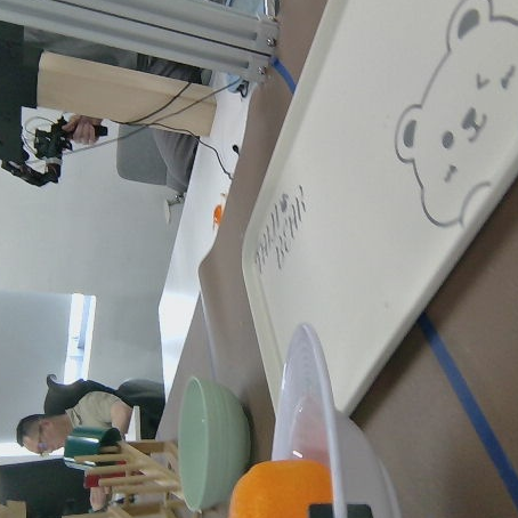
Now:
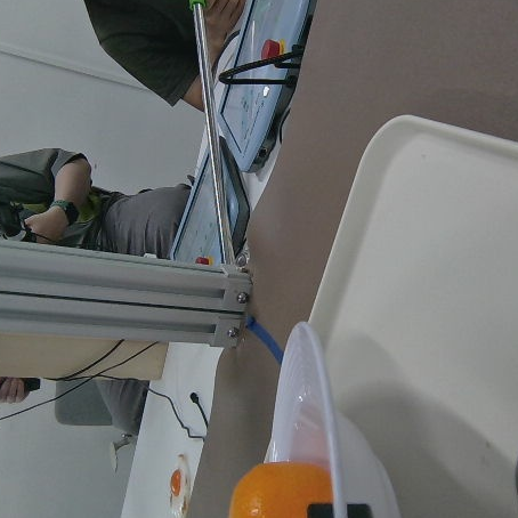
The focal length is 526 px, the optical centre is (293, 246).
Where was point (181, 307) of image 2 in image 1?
[224, 44]
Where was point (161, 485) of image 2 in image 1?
[207, 219]
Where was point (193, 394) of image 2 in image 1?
[234, 145]
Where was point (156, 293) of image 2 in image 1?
[205, 29]
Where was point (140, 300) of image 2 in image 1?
[193, 33]
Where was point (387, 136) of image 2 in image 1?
out of view
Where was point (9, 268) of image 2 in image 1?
out of view
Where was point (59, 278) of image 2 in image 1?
[135, 6]
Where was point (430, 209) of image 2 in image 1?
out of view
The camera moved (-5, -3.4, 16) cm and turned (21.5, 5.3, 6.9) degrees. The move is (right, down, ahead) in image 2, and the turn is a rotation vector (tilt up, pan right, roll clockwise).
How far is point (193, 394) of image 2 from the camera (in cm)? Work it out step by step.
Same point in image 1: (234, 145)
Lens distortion: small
Without the rotation = (234, 145) rotated by (-21.5, -5.3, -6.9) degrees = (184, 355)
Shift in y = 355 − 394 = -39 px
Pixels from centre = 355 − 246 = 109 px
Depth = (focal length × move down − pixels from centre × move ahead) / shift = (526 × (-3.4) − 109 × 16) / (-39) = (-1788.4 − 1744) / (-39) = -3532.4 / (-39) = 90.6 cm
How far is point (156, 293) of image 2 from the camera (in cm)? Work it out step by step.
Same point in image 1: (205, 29)
Lens distortion: small
Without the rotation = (205, 29) rotated by (-21.5, -5.3, -6.9) degrees = (149, 249)
Shift in y = 249 − 293 = -44 px
Pixels from centre = 249 − 246 = 3 px
Depth = (focal length × move down − pixels from centre × move ahead) / shift = (526 × (-3.4) − 3 × 16) / (-44) = (-1788.4 − 48) / (-44) = -1836.4 / (-44) = 41.7 cm
